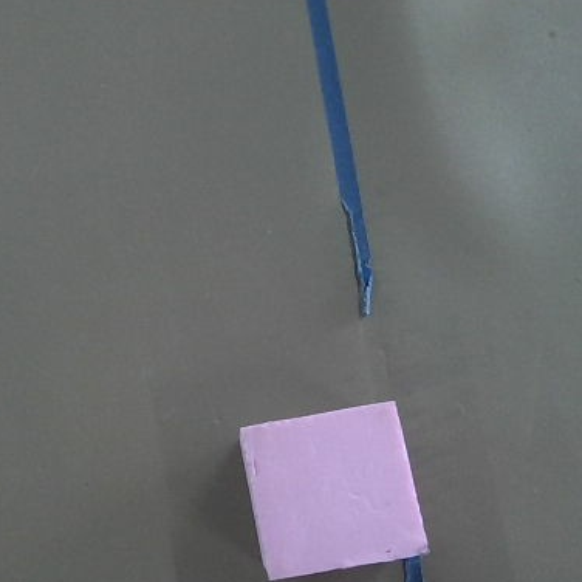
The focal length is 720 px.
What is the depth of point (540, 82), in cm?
37.0
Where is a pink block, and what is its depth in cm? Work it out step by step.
Pixel: (335, 502)
Endpoints: (252, 506), (410, 475)
Span in the image = sqrt((410 - 252)^2 + (506 - 475)^2) = 161 px
True span ≈ 6.2 cm
Depth = focal length * true span / span in the image = 720 * 6.2 / 161 = 27.7 cm
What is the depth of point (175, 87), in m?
0.367
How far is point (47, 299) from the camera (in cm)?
34.8
